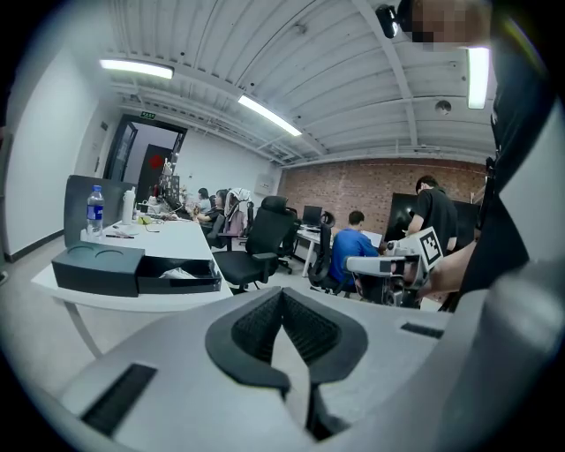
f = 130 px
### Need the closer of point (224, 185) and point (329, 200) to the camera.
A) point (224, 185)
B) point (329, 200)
B

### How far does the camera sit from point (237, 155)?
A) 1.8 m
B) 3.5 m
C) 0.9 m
B

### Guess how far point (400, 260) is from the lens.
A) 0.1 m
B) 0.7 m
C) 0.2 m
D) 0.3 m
C

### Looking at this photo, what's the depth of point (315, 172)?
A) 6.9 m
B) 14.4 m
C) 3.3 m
C

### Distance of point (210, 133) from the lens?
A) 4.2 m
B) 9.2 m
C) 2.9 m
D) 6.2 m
C

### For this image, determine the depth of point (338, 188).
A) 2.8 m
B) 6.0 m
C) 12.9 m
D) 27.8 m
A

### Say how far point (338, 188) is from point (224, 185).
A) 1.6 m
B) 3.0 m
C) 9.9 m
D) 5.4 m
B

